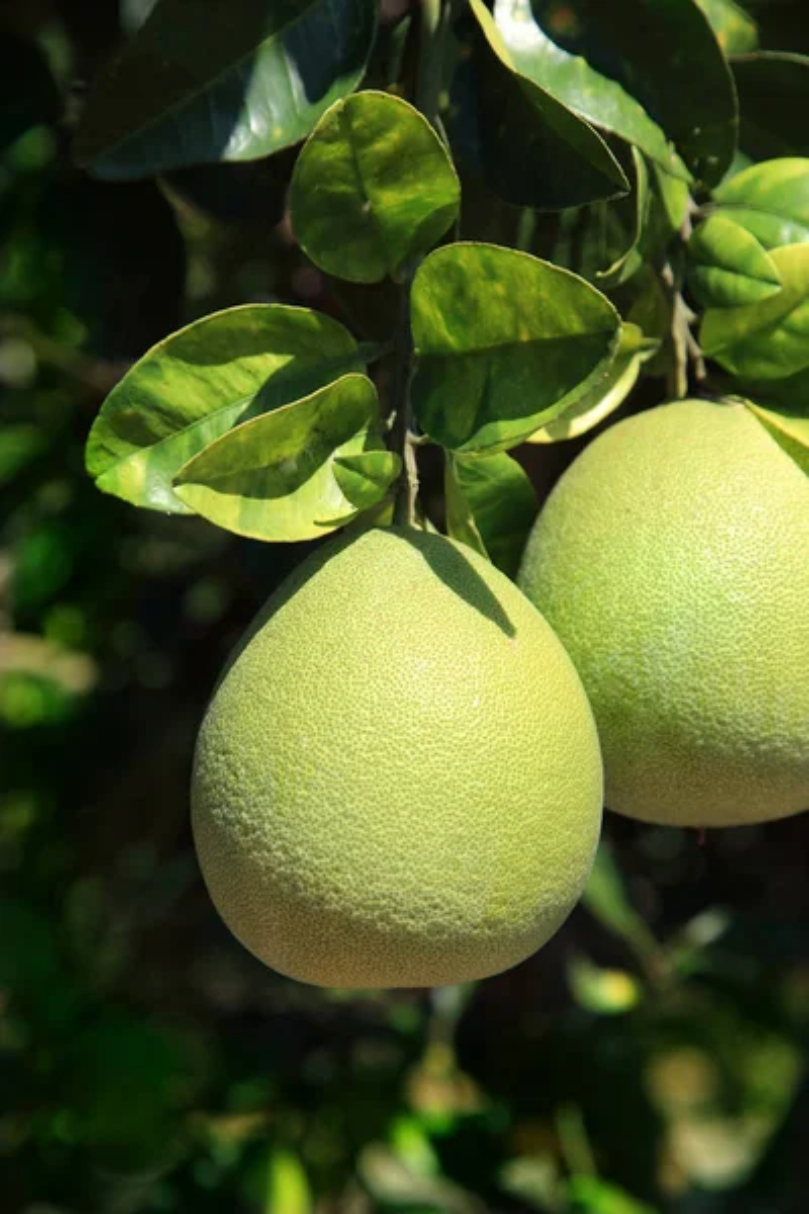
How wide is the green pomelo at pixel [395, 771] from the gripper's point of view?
14.2 cm

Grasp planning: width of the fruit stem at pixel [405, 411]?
0.7 cm

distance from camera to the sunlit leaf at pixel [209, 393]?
80.6 cm

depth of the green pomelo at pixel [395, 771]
76.8 cm

